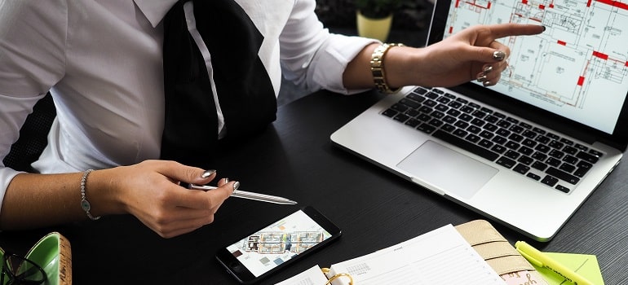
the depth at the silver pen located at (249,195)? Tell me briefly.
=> 0.986 metres or so.
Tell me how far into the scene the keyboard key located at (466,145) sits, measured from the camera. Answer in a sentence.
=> The camera is 1.106 metres from the keyboard key located at (466,145).
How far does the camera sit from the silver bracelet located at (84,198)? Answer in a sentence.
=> I'd say 0.974 metres.
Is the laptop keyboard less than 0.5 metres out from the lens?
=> no
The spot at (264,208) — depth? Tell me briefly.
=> Close to 1.030 metres.
